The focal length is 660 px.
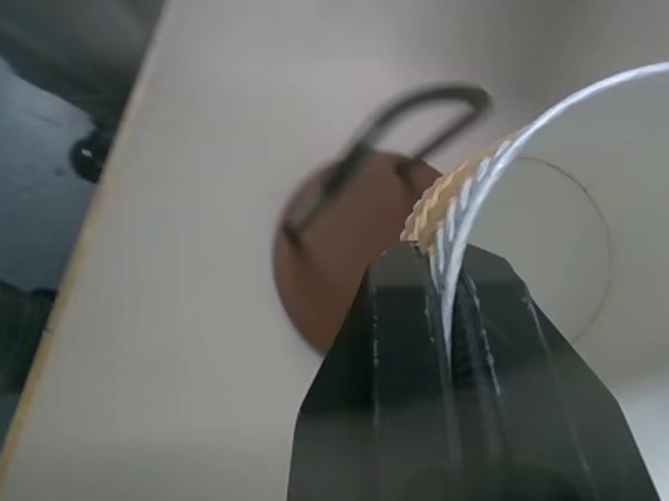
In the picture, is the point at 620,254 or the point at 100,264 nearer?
the point at 620,254

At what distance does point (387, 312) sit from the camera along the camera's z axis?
72 mm

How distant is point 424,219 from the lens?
92 millimetres

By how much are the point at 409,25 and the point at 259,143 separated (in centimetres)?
9.9

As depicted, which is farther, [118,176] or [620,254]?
[118,176]

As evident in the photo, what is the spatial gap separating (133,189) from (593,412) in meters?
0.263

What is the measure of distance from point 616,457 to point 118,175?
0.885 feet

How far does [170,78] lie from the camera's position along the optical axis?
30.5 centimetres

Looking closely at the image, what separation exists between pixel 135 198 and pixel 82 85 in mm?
277

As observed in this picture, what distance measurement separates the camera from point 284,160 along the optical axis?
30.7cm

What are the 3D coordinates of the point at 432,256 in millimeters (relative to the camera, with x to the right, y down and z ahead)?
(12, 1, 83)

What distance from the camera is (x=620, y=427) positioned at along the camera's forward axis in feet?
0.209

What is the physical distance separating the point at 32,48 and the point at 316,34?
255mm

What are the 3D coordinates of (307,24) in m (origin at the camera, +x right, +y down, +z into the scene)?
(-0.013, -0.112, 0.317)

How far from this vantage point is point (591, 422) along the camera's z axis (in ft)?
0.209

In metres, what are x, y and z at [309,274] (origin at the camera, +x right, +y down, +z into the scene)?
(-0.011, 0.011, 0.299)

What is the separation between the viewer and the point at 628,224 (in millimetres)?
135

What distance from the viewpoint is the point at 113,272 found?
292 millimetres

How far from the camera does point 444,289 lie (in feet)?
0.249

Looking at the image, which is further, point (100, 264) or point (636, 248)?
point (100, 264)
